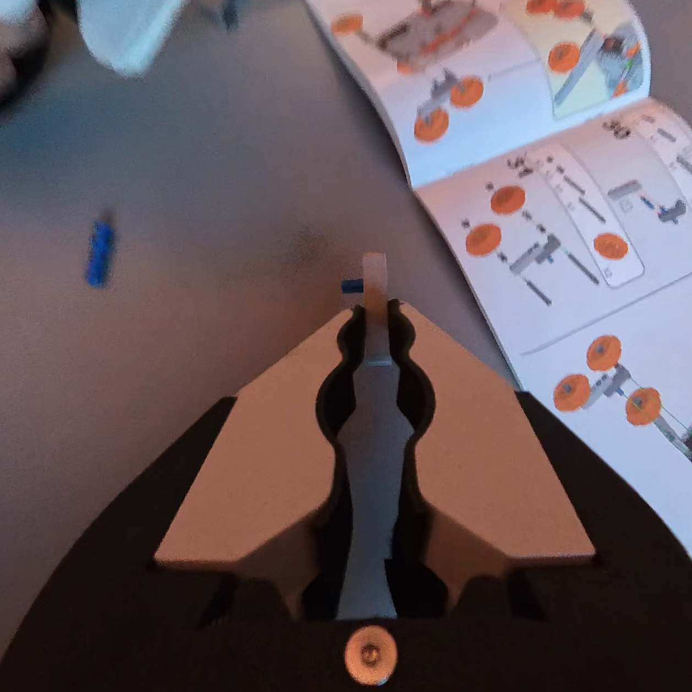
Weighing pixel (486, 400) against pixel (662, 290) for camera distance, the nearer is pixel (486, 400).
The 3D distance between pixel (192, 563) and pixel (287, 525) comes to 1.4cm.
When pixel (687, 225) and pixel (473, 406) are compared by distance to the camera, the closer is pixel (473, 406).
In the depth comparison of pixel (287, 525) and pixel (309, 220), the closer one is pixel (287, 525).
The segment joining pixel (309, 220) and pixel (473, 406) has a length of 12.3cm.
